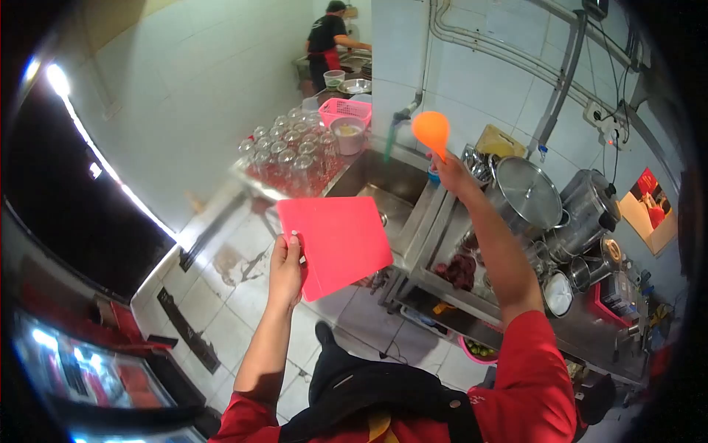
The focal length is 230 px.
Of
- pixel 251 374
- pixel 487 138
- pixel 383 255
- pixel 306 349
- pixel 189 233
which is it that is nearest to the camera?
pixel 251 374

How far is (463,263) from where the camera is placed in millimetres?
723

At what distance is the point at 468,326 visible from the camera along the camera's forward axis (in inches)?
40.30

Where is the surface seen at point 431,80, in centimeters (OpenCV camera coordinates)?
(32.5, -56.2, 72.6)

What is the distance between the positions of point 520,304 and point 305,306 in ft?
5.004

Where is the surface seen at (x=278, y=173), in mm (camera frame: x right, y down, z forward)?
(-310, -216, 949)

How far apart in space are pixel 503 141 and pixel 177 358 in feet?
8.201

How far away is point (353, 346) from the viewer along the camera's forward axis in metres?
1.329

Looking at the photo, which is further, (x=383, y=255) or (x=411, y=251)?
(x=411, y=251)

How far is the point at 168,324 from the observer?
137.3 centimetres

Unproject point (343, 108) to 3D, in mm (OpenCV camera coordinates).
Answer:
(-35, -678, 1235)

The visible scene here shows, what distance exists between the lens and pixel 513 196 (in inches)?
25.82

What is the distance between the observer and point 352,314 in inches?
58.71

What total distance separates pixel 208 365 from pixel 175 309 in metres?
0.592

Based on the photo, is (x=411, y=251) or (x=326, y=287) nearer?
(x=326, y=287)

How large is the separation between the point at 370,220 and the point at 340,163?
0.532m

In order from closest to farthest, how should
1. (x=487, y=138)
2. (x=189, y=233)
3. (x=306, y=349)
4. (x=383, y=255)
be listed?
(x=383, y=255)
(x=487, y=138)
(x=306, y=349)
(x=189, y=233)

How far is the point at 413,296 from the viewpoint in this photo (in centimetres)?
101.7

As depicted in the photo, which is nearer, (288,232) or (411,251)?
(288,232)

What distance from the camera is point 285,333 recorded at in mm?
371

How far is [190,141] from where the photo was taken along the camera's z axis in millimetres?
1591

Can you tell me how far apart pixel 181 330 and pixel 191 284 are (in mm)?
440

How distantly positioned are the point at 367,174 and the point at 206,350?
69.58 inches
